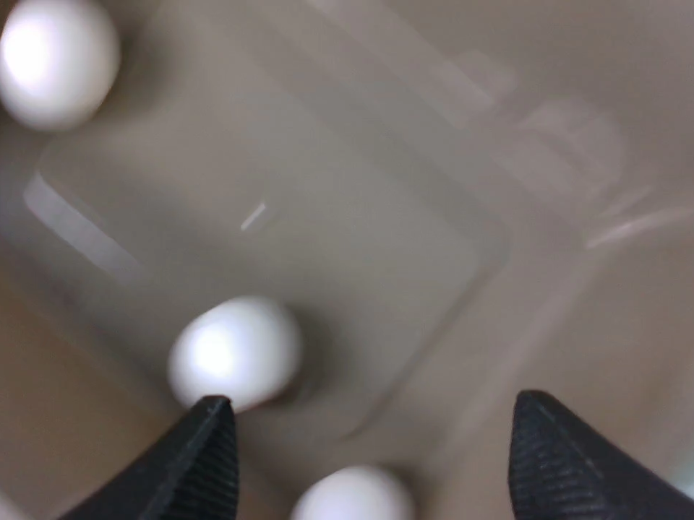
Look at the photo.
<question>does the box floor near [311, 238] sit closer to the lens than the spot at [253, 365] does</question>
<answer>No.</answer>
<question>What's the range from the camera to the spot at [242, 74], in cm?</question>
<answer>26.5</answer>
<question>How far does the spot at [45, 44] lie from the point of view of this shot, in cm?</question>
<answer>22.8</answer>
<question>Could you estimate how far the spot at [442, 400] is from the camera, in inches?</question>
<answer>10.0</answer>
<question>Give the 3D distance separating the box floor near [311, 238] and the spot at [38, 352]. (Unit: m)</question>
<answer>0.106</answer>
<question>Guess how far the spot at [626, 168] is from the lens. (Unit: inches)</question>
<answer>9.7</answer>
